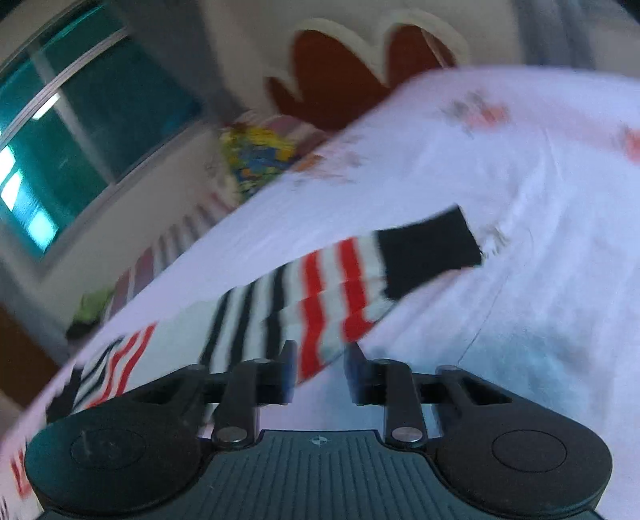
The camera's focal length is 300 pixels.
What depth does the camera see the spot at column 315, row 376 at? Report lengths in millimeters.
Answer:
It's roughly 201 millimeters from the lens.
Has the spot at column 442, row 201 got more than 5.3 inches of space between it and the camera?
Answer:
yes
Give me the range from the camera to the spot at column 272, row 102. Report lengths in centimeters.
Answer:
Maybe 166 centimeters.
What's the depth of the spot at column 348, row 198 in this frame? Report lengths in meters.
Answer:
I'd say 0.33 meters.
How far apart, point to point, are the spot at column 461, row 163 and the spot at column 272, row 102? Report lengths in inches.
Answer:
Best guess: 69 inches.
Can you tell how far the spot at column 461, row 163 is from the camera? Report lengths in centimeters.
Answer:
About 28 centimeters from the camera.
